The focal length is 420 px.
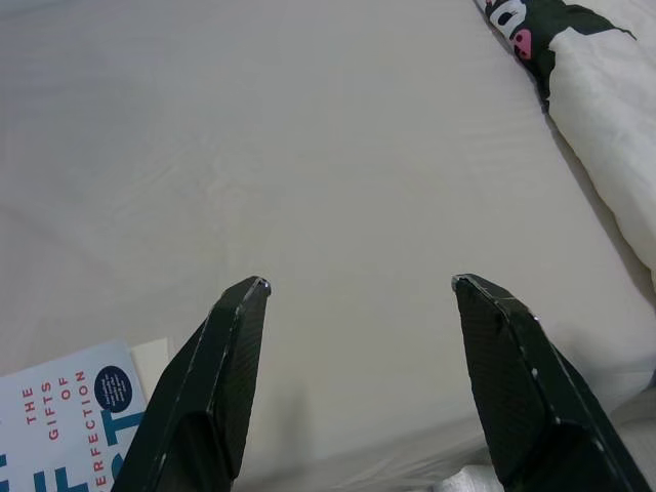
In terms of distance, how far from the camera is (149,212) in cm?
45.7

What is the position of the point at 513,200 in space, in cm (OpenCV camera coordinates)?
(17.9, -4.5, 42.5)

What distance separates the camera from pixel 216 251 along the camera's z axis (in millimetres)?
419

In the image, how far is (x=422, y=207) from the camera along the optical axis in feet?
1.406

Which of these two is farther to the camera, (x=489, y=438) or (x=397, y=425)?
(x=397, y=425)

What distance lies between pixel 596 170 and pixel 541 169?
0.163ft

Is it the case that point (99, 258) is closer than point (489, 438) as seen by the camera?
No

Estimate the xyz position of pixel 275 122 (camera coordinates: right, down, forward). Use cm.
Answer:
(-7.2, -15.0, 51.6)

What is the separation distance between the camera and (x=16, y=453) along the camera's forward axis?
318mm

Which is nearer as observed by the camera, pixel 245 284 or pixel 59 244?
pixel 245 284

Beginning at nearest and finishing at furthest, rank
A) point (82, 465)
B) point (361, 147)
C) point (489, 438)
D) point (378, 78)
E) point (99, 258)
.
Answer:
point (489, 438), point (82, 465), point (99, 258), point (361, 147), point (378, 78)

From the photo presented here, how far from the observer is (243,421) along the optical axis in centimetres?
8.5

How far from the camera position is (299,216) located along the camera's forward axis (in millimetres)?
433

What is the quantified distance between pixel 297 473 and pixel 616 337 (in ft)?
0.921

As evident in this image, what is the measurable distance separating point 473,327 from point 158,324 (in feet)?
1.141

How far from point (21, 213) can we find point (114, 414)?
0.304 m

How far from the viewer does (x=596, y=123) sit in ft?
1.372

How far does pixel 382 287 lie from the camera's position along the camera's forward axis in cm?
38.3

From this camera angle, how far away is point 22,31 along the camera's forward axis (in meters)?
0.746

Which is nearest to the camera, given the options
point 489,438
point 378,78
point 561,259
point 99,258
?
point 489,438

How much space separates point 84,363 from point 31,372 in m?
0.046

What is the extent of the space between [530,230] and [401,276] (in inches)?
5.28

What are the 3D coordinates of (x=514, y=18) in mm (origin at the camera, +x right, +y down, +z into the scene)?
(232, -293, 547)
